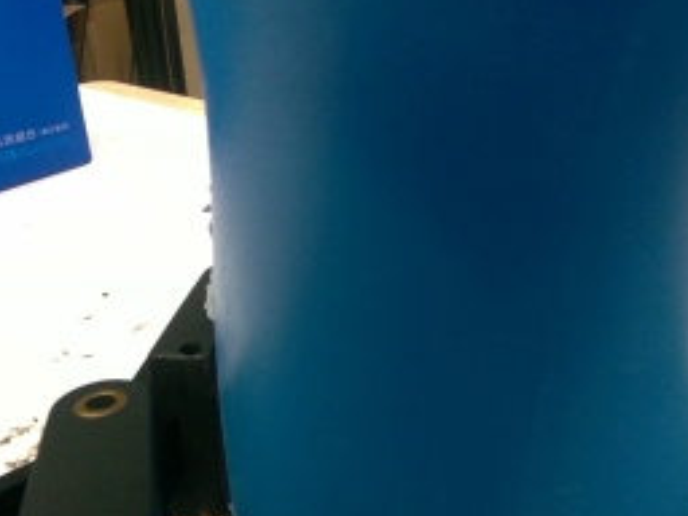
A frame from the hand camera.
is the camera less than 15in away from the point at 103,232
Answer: yes
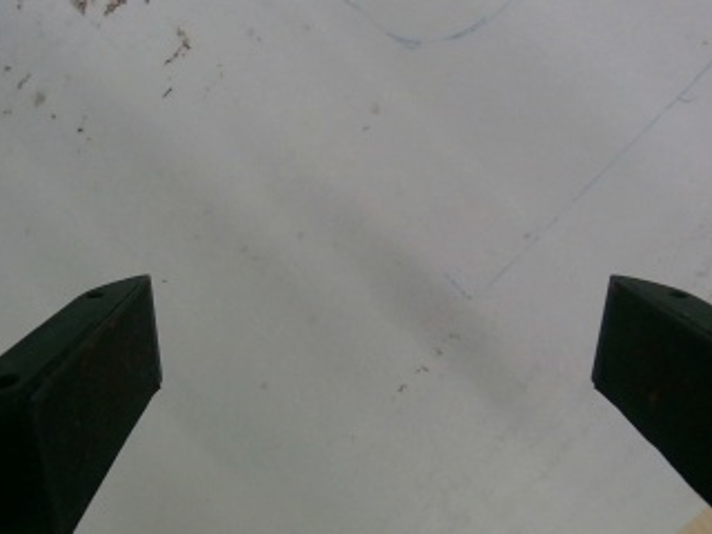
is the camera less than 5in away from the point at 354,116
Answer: no
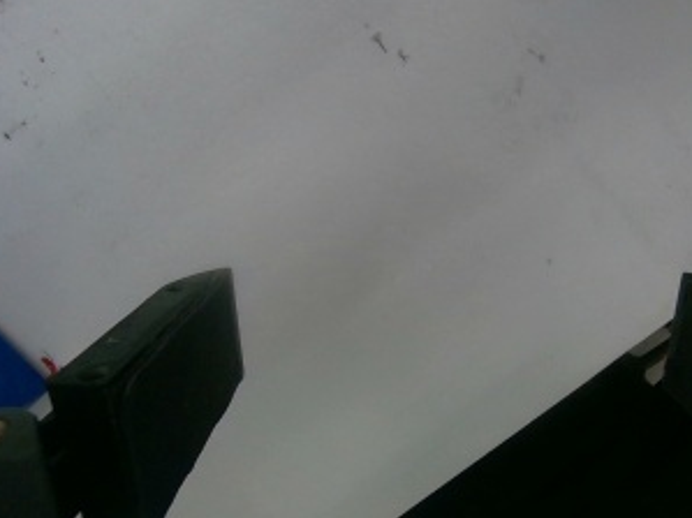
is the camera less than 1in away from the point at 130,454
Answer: no
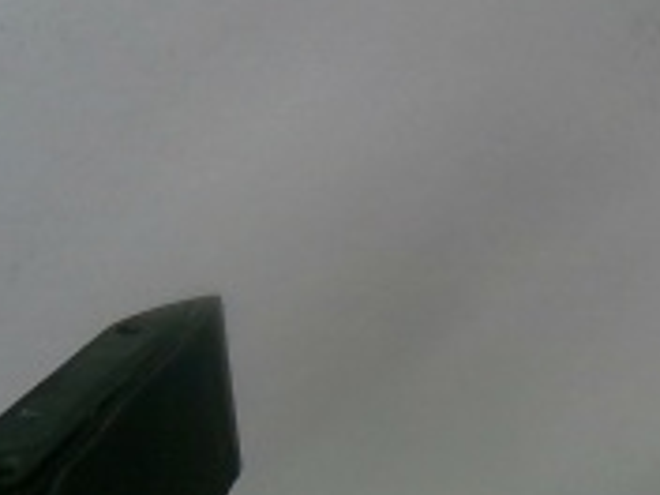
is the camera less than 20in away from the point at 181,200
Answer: yes
